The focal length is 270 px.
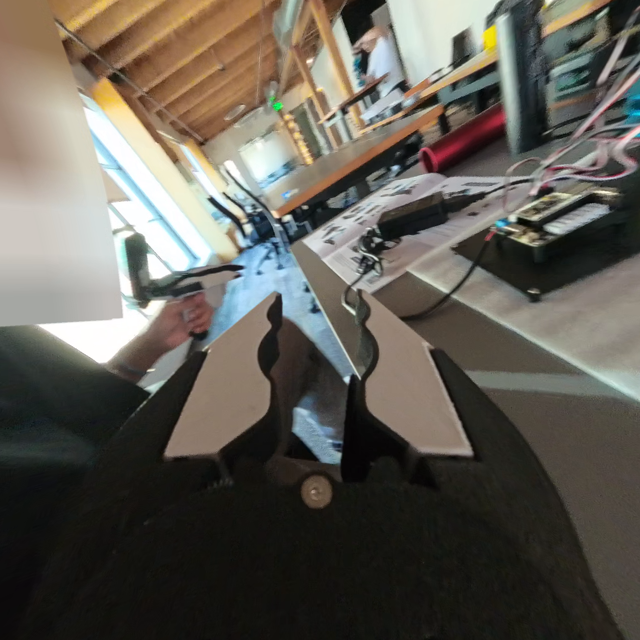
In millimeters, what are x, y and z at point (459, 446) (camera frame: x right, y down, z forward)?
(33, 30, 63)

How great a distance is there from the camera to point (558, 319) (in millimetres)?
191

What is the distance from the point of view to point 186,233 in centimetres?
455.9

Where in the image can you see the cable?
(450, 294)

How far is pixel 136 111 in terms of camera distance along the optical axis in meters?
3.95

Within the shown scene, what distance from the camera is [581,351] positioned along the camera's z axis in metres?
0.17

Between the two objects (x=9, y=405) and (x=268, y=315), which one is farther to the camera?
(x=9, y=405)

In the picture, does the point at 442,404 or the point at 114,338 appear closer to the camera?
the point at 442,404

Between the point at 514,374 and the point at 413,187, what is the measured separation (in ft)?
1.56

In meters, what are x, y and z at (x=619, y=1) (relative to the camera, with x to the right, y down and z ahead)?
(1.201, -1.276, 1.075)

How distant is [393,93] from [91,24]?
391.9 cm

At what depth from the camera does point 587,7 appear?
98.3 cm

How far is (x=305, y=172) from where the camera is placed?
5.585 feet

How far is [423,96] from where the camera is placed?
6.637 ft

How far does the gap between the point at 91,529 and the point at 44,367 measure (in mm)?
317

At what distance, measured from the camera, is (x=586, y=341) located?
6.74 inches
